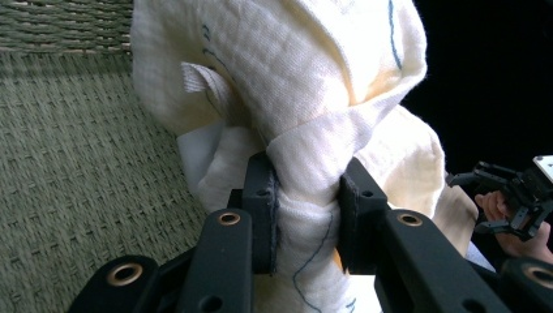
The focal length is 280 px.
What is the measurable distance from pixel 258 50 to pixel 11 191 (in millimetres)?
229

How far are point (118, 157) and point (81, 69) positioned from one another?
109 millimetres

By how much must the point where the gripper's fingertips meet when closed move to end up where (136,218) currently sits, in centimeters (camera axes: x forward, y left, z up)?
(12.3, 12.7, -4.4)

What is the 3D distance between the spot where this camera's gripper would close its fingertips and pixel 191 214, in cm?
17.9

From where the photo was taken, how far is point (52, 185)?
0.22 meters

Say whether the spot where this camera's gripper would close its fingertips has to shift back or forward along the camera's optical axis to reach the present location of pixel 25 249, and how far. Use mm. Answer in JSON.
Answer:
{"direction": "forward", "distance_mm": 76}

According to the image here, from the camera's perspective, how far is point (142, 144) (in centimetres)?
27.6

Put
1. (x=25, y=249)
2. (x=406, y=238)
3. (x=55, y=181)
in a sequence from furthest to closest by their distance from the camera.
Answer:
(x=55, y=181)
(x=25, y=249)
(x=406, y=238)

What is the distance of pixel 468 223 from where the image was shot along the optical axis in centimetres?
52.5

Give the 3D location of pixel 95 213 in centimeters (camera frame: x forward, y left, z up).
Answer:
(22.3, 14.3, -4.5)

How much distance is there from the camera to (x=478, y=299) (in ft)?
0.16

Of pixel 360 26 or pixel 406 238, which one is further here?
pixel 360 26

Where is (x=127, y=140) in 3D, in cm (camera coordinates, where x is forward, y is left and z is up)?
(27.0, 14.3, 1.6)

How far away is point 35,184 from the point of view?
8.38 inches

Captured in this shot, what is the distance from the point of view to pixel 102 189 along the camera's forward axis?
235 millimetres

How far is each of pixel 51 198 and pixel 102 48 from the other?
0.18 meters

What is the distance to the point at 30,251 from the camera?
0.19 m

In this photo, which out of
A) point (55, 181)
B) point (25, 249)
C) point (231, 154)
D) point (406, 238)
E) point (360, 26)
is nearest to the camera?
point (406, 238)

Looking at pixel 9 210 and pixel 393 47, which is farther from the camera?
pixel 9 210

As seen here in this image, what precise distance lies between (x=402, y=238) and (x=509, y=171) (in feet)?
1.76

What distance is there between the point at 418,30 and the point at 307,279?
8.7 centimetres

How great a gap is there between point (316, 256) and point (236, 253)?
0.04 metres

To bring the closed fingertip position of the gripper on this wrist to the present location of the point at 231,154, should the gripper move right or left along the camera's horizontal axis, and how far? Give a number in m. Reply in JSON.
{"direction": "left", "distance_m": 0.027}

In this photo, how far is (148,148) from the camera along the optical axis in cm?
27.6

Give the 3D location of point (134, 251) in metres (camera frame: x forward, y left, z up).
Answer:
(0.223, 0.112, -0.075)

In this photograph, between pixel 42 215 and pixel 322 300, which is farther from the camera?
pixel 42 215

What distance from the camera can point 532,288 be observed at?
5.3cm
